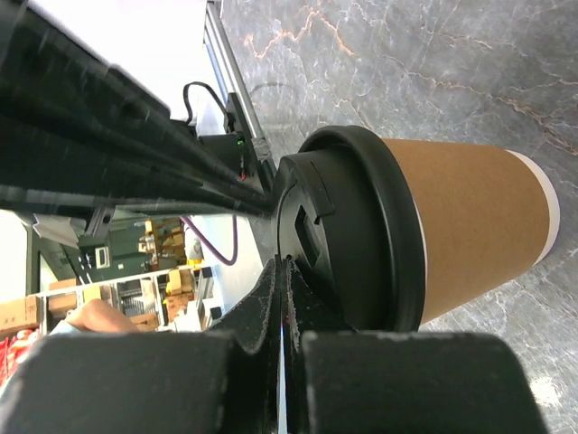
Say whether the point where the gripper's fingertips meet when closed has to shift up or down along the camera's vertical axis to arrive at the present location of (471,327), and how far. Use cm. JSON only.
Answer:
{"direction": "down", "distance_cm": 4.0}

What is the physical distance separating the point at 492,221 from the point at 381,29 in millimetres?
165

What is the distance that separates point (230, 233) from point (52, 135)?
565 millimetres

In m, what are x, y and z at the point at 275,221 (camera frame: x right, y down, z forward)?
(-0.006, 0.002, 0.159)

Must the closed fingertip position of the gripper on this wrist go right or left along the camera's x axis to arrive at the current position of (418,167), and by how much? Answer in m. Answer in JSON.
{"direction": "right", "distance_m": 0.045}

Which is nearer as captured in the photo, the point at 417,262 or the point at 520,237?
the point at 417,262

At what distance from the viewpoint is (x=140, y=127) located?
0.13m

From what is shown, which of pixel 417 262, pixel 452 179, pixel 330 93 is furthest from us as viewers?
pixel 330 93

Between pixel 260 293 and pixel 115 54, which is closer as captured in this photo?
pixel 260 293

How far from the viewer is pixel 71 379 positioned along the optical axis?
3.2 centimetres

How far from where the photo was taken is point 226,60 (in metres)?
0.56

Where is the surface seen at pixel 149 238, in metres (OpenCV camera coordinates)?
(-2.044, 0.303, 5.223)

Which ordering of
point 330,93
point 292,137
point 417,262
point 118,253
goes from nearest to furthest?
point 417,262 → point 330,93 → point 292,137 → point 118,253

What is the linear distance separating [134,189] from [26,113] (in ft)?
0.13

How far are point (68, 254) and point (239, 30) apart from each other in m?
5.17

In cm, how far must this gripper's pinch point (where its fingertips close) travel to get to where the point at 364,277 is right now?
5.3

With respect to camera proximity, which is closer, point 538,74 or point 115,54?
point 538,74

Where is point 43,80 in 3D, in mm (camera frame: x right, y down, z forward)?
(-74, -42, 106)

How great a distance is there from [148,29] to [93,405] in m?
0.74

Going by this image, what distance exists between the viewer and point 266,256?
0.49m

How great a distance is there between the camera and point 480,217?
119 millimetres

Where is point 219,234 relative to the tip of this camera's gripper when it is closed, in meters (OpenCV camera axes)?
(-0.150, 0.017, 0.635)

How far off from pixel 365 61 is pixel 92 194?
203 millimetres

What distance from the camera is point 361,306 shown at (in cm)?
10.2

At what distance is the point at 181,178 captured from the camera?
143 mm

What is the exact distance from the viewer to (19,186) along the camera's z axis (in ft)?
0.36

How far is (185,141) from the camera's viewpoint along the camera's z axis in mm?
142
